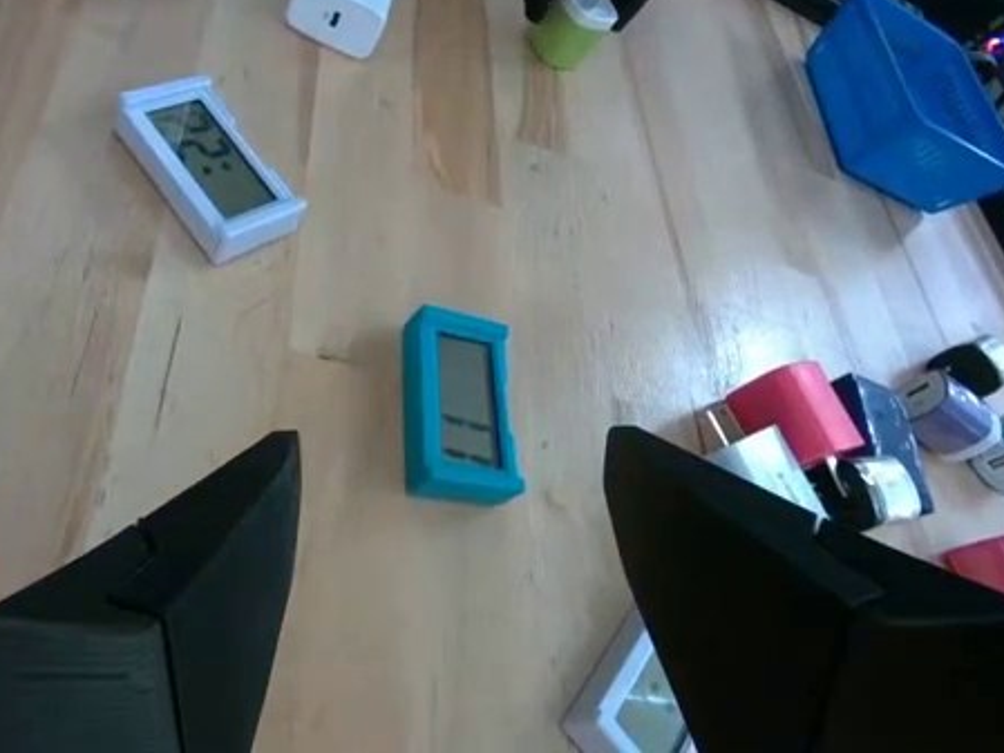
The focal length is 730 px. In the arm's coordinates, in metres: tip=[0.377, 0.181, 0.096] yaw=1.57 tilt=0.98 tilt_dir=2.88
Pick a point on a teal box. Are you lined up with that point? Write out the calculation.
Teal box: at (461, 463)
Spot straight below the gripper: (288, 619)
Offset right in the image ~ 0.048 m
Offset up in the image ~ 0.049 m
Image right, in the arm's axes = (cos(yaw), sin(yaw)) = (cos(1.57), sin(1.57)) = (0.001, 1.000)
Image up, in the arm's axes = (-sin(yaw), cos(yaw)) = (-1.000, 0.001)
Move = offset right * image right + offset up * image up = 0.048 * (0.001, 1.000) + 0.049 * (-1.000, 0.001) = (-0.049, 0.048) m
Goal = tip + move = (0.377, 0.181) + (-0.049, 0.048) = (0.328, 0.229) m
Distance to move = sqrt((-0.049)**2 + 0.048**2) = 0.069 m
Lined up (within 0.02 m)? 0.069 >= 0.02, so no
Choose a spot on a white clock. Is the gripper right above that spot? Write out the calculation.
White clock: at (233, 202)
Spot straight below the gripper: (288, 619)
Offset right in the image ~ -0.035 m
Offset up in the image ~ 0.124 m
Image right, in the arm's axes = (cos(yaw), sin(yaw)) = (cos(1.57), sin(1.57)) = (0.001, 1.000)
Image up, in the arm's axes = (-sin(yaw), cos(yaw)) = (-1.000, 0.001)
Move = offset right * image right + offset up * image up = -0.035 * (0.001, 1.000) + 0.124 * (-1.000, 0.001) = (-0.124, -0.035) m
Goal = tip + move = (0.377, 0.181) + (-0.124, -0.035) = (0.253, 0.146) m
Distance to move = sqrt((-0.124)**2 + (-0.035)**2) = 0.129 m
Lined up (within 0.02 m)? 0.129 >= 0.02, so no
